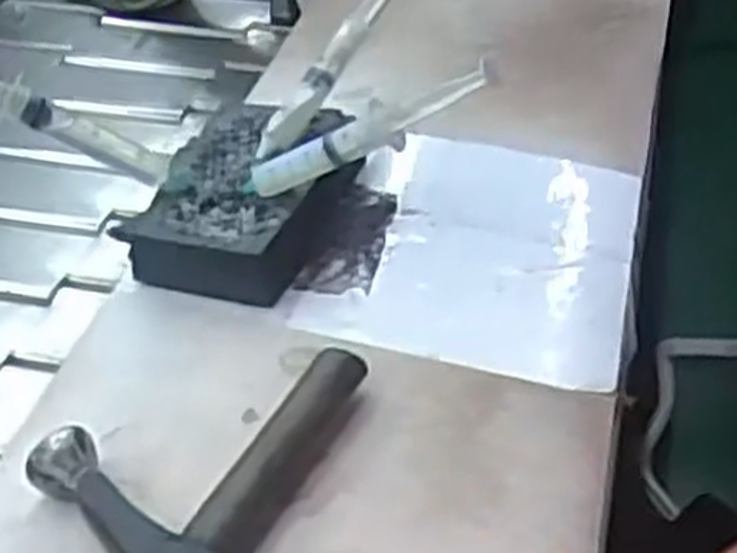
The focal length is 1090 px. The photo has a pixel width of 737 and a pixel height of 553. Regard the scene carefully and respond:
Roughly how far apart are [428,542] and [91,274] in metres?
0.307

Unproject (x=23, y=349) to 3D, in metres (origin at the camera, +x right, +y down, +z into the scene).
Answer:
(-0.186, 0.039, 0.608)

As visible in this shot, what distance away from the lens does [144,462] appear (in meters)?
0.471

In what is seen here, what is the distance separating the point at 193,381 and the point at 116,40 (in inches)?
18.17

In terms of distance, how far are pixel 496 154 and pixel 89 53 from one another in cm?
40.2

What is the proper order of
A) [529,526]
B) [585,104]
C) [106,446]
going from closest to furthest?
[529,526] → [106,446] → [585,104]

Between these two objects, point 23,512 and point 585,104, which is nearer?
point 23,512

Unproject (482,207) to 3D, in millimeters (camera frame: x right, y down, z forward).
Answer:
(62, -37, 585)

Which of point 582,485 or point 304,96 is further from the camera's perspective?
point 304,96

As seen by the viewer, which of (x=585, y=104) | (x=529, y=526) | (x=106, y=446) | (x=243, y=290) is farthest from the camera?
(x=585, y=104)

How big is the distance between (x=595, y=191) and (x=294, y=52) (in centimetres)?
25.9

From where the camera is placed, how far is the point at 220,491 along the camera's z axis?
43.2 centimetres

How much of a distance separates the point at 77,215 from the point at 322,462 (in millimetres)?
311

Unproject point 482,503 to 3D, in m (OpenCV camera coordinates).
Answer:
(0.046, 0.091, 0.440)

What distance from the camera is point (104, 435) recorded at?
1.576 ft

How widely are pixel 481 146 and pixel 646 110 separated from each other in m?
0.112

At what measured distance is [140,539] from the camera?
0.413m

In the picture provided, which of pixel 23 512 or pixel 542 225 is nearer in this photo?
pixel 23 512

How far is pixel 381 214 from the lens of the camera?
1.914 ft

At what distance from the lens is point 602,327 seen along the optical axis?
51.5cm

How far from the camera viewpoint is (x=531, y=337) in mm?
512

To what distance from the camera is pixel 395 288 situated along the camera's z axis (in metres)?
0.542

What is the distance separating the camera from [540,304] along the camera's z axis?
530 millimetres
